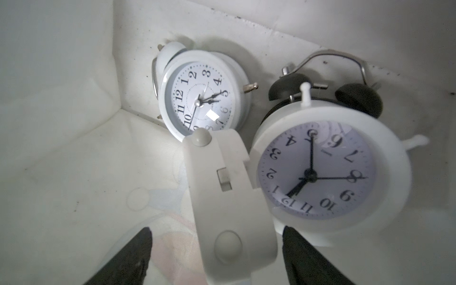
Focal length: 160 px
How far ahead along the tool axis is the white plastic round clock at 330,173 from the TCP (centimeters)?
2.6 cm forward.
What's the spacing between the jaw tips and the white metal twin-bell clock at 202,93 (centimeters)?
The gap is 10.2 cm.
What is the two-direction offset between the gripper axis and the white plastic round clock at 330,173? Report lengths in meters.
Shift 0.073 m to the right and 0.023 m up.
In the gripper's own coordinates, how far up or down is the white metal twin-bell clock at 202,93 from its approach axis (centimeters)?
Move 6.1 cm up.
